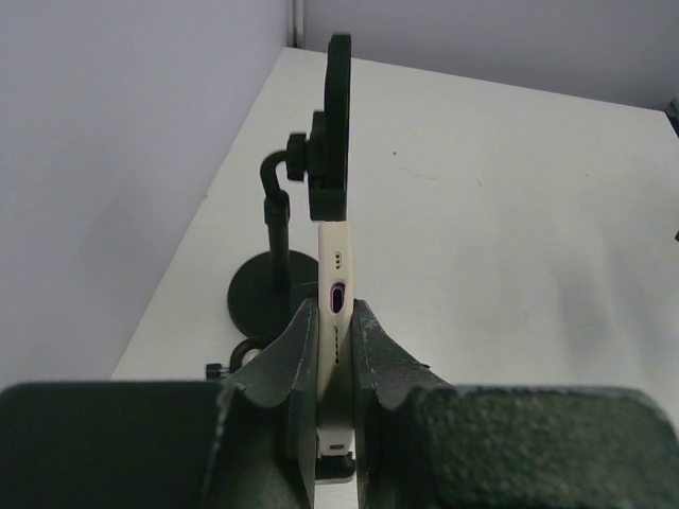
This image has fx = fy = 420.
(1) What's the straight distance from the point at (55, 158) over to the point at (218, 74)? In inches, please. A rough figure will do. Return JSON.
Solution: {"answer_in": 11}
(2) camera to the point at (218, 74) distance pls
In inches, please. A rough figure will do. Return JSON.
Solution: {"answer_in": 20}
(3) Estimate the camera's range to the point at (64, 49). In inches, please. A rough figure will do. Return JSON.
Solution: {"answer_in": 10}
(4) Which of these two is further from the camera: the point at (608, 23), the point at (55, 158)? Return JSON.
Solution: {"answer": "point at (608, 23)"}
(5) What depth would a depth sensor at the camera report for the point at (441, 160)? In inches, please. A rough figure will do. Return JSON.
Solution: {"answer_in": 24}
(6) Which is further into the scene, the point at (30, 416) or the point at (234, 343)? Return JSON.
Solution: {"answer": "point at (234, 343)"}
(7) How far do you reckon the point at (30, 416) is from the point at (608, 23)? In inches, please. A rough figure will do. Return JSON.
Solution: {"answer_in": 36}
